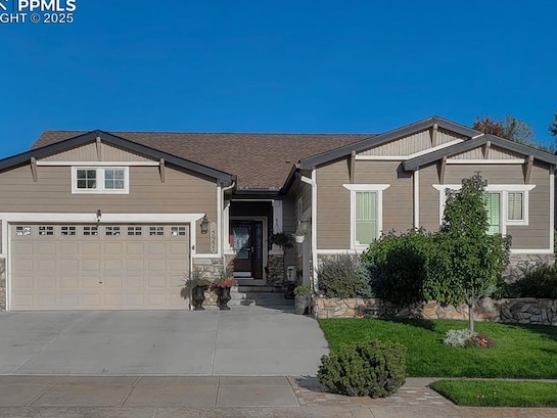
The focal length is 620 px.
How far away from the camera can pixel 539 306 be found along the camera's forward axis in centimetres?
1403

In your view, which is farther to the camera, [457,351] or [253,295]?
[253,295]

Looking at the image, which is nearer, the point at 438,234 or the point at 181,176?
the point at 438,234

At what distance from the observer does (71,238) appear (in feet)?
53.6

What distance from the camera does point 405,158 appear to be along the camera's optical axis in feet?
52.4

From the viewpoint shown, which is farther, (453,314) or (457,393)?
(453,314)

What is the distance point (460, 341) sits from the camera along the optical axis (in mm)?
11330

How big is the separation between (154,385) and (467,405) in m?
4.32

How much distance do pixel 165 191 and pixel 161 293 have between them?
270 cm

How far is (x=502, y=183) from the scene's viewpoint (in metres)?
15.8

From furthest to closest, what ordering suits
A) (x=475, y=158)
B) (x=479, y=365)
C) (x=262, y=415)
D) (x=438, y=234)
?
(x=475, y=158) > (x=438, y=234) > (x=479, y=365) > (x=262, y=415)

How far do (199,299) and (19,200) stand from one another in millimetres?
5372

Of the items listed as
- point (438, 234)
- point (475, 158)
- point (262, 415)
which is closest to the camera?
point (262, 415)

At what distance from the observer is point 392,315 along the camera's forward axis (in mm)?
14429

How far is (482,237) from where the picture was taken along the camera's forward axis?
11.7 m

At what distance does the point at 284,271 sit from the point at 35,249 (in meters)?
7.20

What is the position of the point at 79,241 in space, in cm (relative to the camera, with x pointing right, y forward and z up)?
(-525, 1633, -86)

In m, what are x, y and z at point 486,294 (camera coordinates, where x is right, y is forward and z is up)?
(4.72, 14.09, -1.94)

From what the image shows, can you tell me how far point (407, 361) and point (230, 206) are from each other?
10.9 m

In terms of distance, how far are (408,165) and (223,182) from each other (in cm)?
482

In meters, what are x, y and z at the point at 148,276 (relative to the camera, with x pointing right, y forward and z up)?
(-3.44, 16.41, -1.79)

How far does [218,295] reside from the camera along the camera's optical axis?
1629cm

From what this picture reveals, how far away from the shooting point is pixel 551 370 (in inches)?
387
